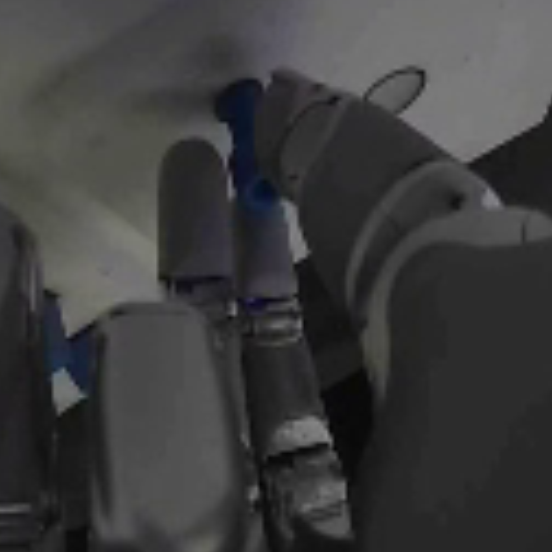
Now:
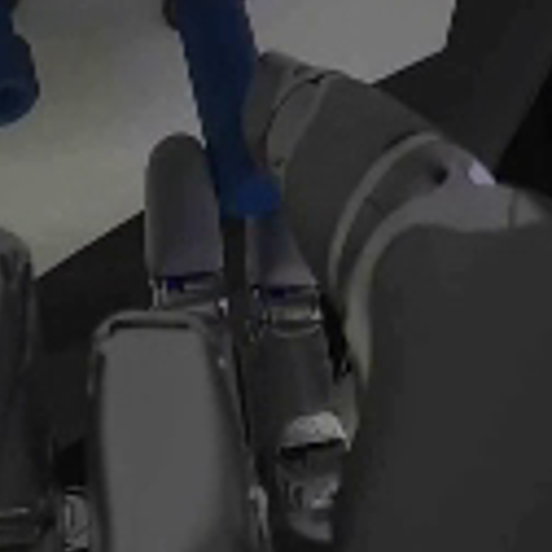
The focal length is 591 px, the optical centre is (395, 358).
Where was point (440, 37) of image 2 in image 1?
[538, 117]
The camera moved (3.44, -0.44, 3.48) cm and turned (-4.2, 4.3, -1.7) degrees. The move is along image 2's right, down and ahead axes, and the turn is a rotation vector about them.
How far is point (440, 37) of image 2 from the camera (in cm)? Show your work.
Same point in image 1: (538, 117)
Lens distortion: too large to triangulate
Depth ≈ 22.6 cm
